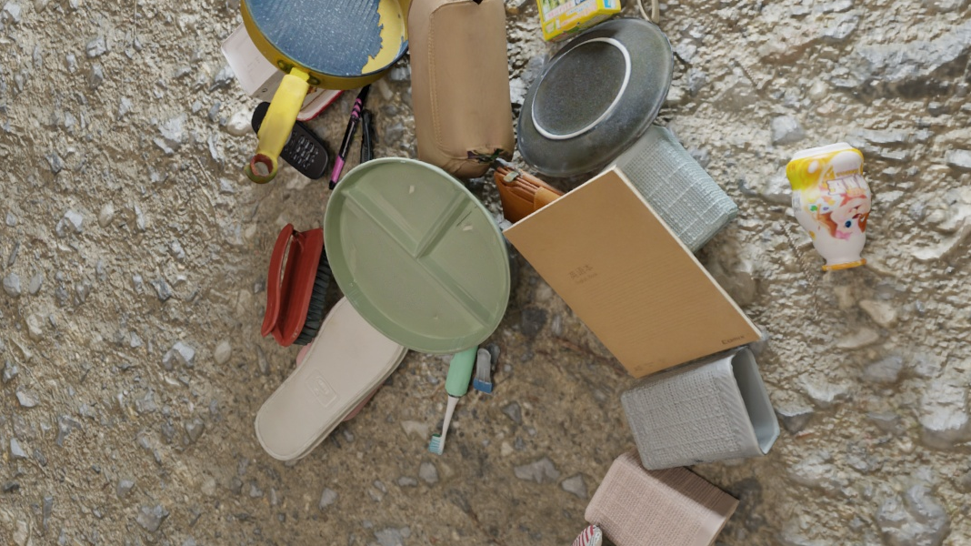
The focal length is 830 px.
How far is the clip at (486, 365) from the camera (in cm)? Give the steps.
Edge pixels: (491, 343), (484, 393)
Actual size across the view: about 5.7 cm
Apparent size = sqrt((491 - 484)^2 + (393 - 343)^2) = 50 px
Distance from the camera = focal length * actual size / apparent size = 830 * 5.7 / 50 = 94.6 cm
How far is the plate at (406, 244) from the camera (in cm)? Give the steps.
Edge pixels: (418, 159), (418, 351)
Actual size across the view: about 20.5 cm
Apparent size = 351 - 159 = 192 px
Distance from the camera = focal length * actual size / apparent size = 830 * 20.5 / 192 = 88.6 cm
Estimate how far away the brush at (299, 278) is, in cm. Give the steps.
Edge pixels: (306, 230), (288, 346)
Actual size across the view: about 14.1 cm
Apparent size = sqrt((306 - 288)^2 + (346 - 230)^2) = 117 px
Distance from the camera = focal length * actual size / apparent size = 830 * 14.1 / 117 = 100.0 cm
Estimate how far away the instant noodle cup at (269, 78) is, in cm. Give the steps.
Edge pixels: (222, 43), (321, 111)
Actual size across the view: about 14.2 cm
Apparent size = sqrt((321 - 222)^2 + (111 - 43)^2) = 120 px
Distance from the camera = focal length * actual size / apparent size = 830 * 14.2 / 120 = 98.2 cm
